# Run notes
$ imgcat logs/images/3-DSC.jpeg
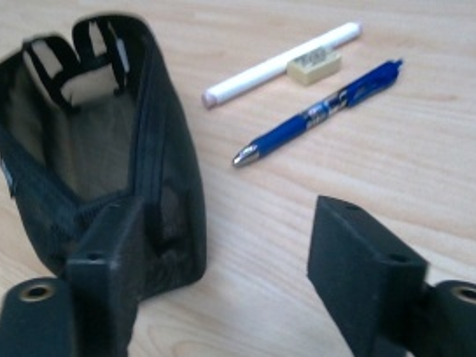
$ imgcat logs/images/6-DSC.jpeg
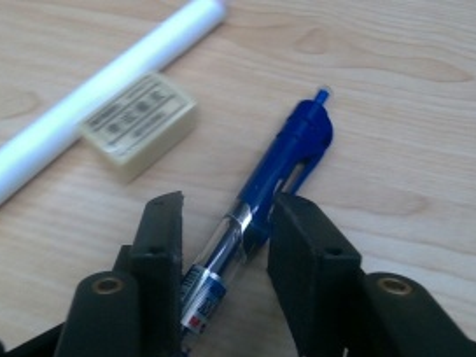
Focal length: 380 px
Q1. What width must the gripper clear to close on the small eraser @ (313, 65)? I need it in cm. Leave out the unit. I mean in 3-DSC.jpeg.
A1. 2.2

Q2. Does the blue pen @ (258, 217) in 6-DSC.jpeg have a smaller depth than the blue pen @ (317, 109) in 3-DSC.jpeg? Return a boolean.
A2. true

